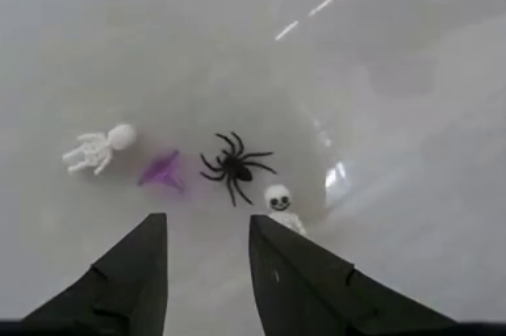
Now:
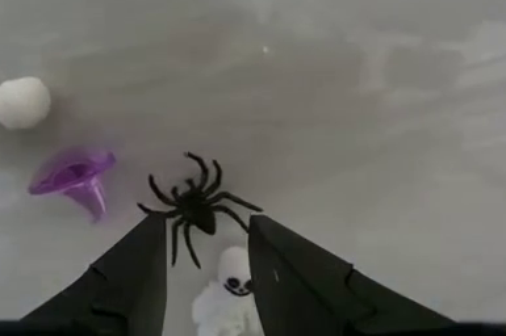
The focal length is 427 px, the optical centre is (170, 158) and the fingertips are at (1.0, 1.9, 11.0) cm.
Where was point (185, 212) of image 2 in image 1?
[230, 171]
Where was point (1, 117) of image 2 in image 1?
[115, 145]
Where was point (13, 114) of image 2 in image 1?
[120, 141]
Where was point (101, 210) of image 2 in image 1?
[180, 186]
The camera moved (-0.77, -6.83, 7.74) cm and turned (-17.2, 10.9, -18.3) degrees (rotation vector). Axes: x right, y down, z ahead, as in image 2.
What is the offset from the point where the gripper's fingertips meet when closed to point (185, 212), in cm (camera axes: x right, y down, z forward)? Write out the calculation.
Same point in image 1: (230, 171)
Lens distortion: small
Corrected for the turn = (230, 171) rotated by (17.2, -10.9, 18.3) degrees = (163, 48)
Disparity in y = 48 − 212 = -164 px
Pixels from centre = 48 − 158 = -110 px
Depth = (focal length × move down − pixels from centre × move ahead) / disparity = (427 × (-6.83) − (-110) × 7.74) / (-164) = (-2916.41 − (-851.4)) / (-164) = -2065.01 / (-164) = 12.6 cm
Right of the camera = (x − centre x) × depth / focal length = (185 − 170) × 12.6 / 427 = 0.4 cm
Down from the camera = (y − centre y) × depth / focal length = (212 − 158) × 12.6 / 427 = 1.6 cm
From the fingertips = (right, down, depth) − fingertips = (0.4, 1.6, 12.6) − (1.0, 1.9, 11.0) = (-0.6, -0.3, 1.6) cm
Between the fingers? no
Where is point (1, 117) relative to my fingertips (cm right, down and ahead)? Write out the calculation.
Same point in image 1: (115, 145)
Lens distortion: small
Corrected for the turn = (115, 145) rotated by (17.2, -10.9, 18.3) degrees = (53, -23)
Disparity in y = -23 − 117 = -140 px
Pixels from centre = -23 − 158 = -181 px
Depth = (focal length × move down − pixels from centre × move ahead) / disparity = (427 × (-6.83) − (-181) × 7.74) / (-140) = (-2916.41 − (-1400.94)) / (-140) = -1515.47 / (-140) = 10.8 cm
Right of the camera = (x − centre x) × depth / focal length = (1 − 170) × 10.8 / 427 = -4.3 cm
Down from the camera = (y − centre y) × depth / focal length = (117 − 158) × 10.8 / 427 = -1.0 cm
From the fingertips = (right, down, depth) − fingertips = (-4.3, -1.0, 10.8) − (1.0, 1.9, 11.0) = (-5.3, -2.9, -0.2) cm
Between the fingers? no
